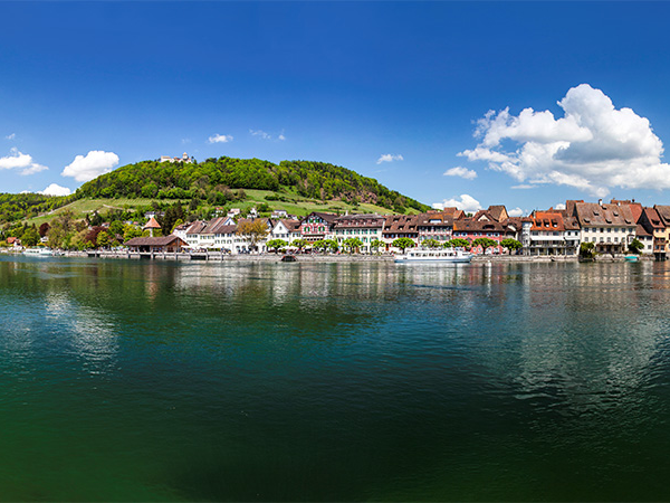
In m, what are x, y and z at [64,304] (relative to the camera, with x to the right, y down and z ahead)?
(-17.58, 3.48, 32.99)

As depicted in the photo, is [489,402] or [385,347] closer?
[489,402]

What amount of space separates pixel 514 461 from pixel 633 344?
12.6m

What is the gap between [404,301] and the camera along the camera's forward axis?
33.1m

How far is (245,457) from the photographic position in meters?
10.0

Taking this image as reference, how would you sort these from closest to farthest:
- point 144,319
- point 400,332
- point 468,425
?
point 468,425, point 400,332, point 144,319

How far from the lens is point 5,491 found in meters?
9.23

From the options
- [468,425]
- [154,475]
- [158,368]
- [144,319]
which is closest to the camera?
[154,475]

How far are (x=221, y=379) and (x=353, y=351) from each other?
5.29 metres

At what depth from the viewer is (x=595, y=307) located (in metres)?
28.7

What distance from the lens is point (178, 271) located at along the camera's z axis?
72498mm

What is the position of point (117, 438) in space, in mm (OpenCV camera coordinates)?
(-4794, 4153, 11148)

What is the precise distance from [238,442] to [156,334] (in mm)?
13033

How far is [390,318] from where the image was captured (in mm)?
25941

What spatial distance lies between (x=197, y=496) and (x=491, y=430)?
641cm

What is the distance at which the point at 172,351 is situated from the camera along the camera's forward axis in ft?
62.3

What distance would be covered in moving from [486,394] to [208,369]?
29.2ft

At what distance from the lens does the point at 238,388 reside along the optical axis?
47.2 ft

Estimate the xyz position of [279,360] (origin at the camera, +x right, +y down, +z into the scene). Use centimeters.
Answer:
(-193, 385, 1736)

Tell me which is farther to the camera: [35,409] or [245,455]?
[35,409]

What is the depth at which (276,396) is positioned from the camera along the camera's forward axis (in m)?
13.6

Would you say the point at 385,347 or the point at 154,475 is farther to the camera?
the point at 385,347

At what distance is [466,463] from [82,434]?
28.1ft
